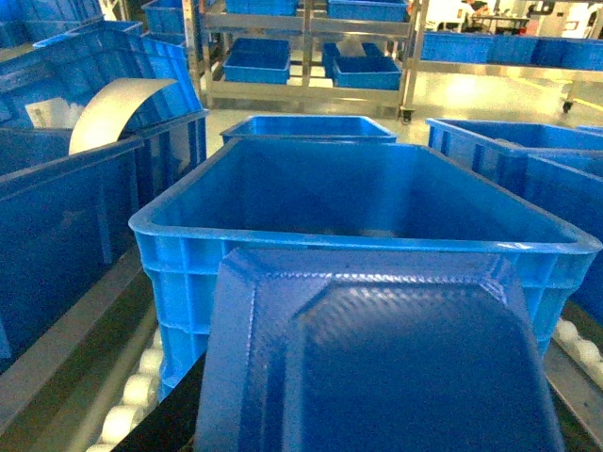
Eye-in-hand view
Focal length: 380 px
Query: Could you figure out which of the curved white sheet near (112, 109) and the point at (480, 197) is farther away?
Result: curved white sheet near (112, 109)
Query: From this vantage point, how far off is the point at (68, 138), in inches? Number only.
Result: 22.9
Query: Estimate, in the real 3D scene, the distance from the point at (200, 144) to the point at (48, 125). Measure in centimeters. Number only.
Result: 37.7
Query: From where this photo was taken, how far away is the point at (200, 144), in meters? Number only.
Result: 0.967
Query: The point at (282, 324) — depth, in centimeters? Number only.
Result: 7.4
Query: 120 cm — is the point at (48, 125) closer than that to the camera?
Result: Yes
